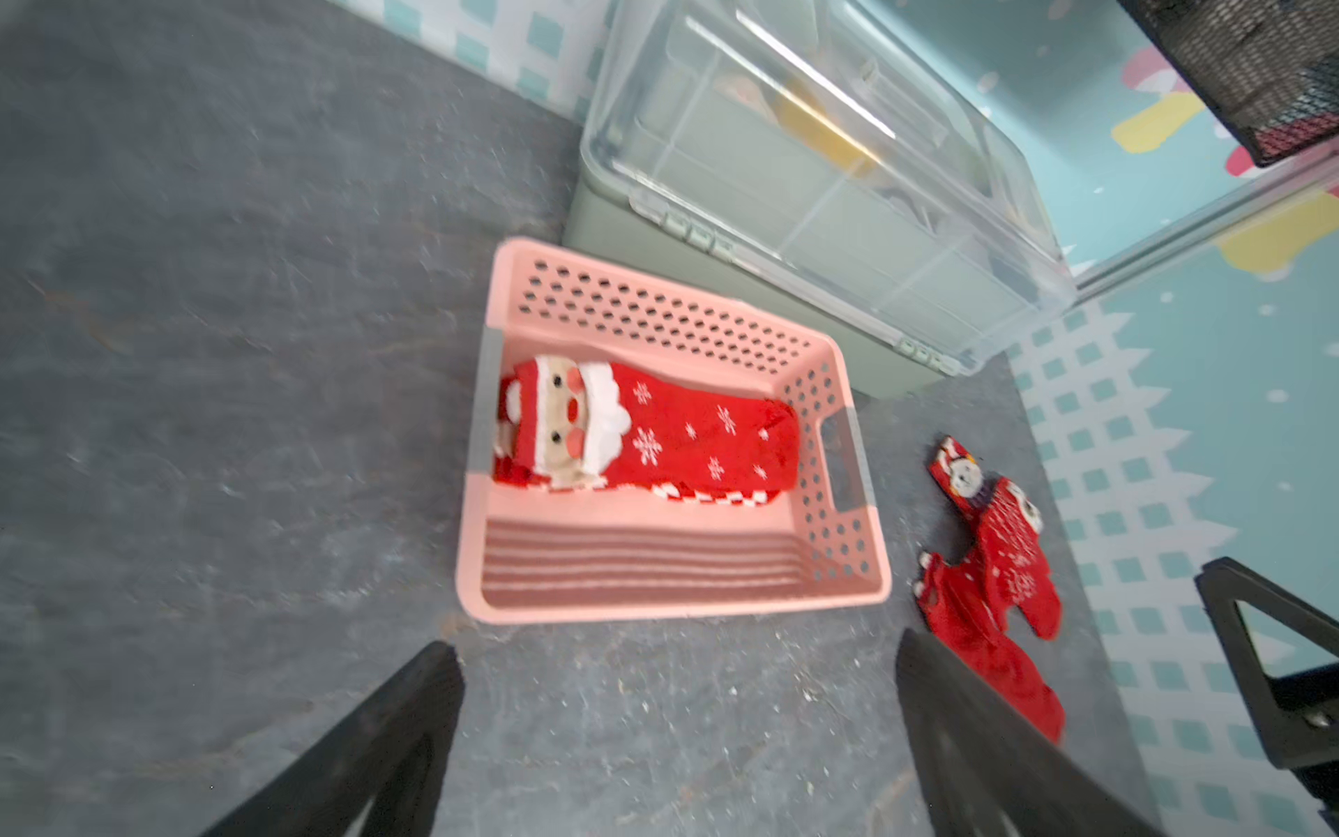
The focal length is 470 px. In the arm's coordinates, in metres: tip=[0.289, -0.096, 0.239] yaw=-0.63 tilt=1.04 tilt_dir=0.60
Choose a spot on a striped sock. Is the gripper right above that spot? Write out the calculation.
Striped sock: pixel (696, 496)
Spot straight below the gripper: (485, 671)
Gap right in the image: about 0.135 m
Gap up in the image: about 0.113 m
Image right, in the arm's axes = (cos(yaw), sin(yaw)) = (cos(-0.63), sin(-0.63)) = (0.808, -0.589)
Image up, in the arm's axes = (-sin(yaw), cos(yaw)) = (0.589, 0.808)
Move = gap right * image right + gap up * image up = 0.135 * (0.808, -0.589) + 0.113 * (0.589, 0.808) = (0.176, 0.012) m
Goal = tip + move = (0.289, -0.096) + (0.176, 0.012) = (0.465, -0.084) m
Distance to move = sqrt(0.176^2 + 0.012^2) = 0.176 m
Lined up (within 0.02 m)? 0.176 >= 0.02, so no
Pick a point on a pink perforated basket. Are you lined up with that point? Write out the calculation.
Pink perforated basket: pixel (653, 311)
Spot straight below the gripper: (485, 671)
Gap right in the image: about 0.073 m
Gap up in the image: about 0.229 m
Image right, in the arm's axes = (cos(yaw), sin(yaw)) = (cos(-0.63), sin(-0.63)) = (0.808, -0.589)
Image up, in the arm's axes = (-sin(yaw), cos(yaw)) = (0.589, 0.808)
Move = gap right * image right + gap up * image up = 0.073 * (0.808, -0.589) + 0.229 * (0.589, 0.808) = (0.194, 0.142) m
Goal = tip + move = (0.289, -0.096) + (0.194, 0.142) = (0.483, 0.046) m
Distance to move = sqrt(0.194^2 + 0.142^2) = 0.240 m
Lined up (within 0.02 m)? 0.240 >= 0.02, so no
